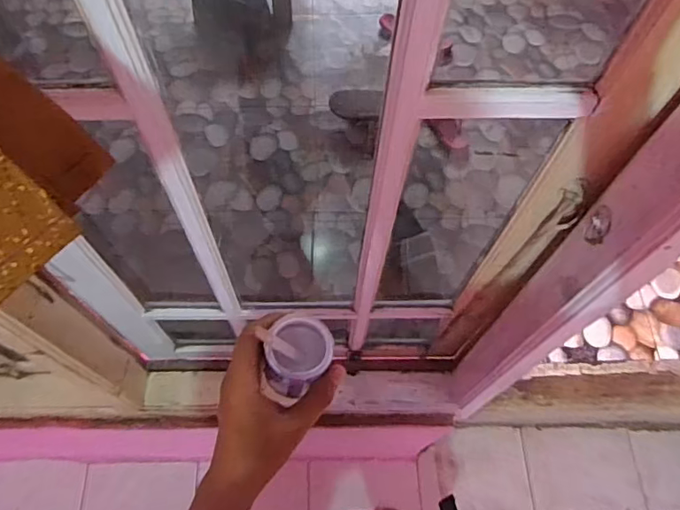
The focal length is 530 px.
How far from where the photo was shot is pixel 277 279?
138.9 centimetres

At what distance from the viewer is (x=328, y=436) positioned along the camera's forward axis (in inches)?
60.78

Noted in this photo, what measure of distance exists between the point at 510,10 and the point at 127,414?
1.715 meters

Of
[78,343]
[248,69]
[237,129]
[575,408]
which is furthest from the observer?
[248,69]

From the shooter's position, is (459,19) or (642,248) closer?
(642,248)

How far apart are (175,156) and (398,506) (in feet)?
4.421

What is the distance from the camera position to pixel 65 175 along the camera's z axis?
0.854ft

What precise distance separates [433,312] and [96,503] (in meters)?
1.267

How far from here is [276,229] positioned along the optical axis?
1.504m

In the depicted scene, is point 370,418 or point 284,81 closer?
point 370,418

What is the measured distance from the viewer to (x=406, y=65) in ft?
1.246

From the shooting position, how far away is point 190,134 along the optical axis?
1546mm

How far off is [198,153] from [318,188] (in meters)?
0.378

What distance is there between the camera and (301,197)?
1.513 metres

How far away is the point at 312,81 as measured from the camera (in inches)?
65.66

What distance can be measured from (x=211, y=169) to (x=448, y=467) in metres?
1.111

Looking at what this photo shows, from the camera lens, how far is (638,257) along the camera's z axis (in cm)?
46.3

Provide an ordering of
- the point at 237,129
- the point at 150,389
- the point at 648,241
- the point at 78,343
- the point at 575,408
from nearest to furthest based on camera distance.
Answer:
the point at 648,241 → the point at 78,343 → the point at 150,389 → the point at 575,408 → the point at 237,129

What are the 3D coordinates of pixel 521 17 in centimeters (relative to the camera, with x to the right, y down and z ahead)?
(61.1, -80.3, 183.5)

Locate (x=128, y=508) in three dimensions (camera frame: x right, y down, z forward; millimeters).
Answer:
(-627, 753, 1545)

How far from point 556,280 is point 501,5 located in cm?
154.1

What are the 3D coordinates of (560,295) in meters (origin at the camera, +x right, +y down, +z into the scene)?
(0.246, 0.045, 0.604)

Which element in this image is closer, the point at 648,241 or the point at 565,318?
the point at 648,241
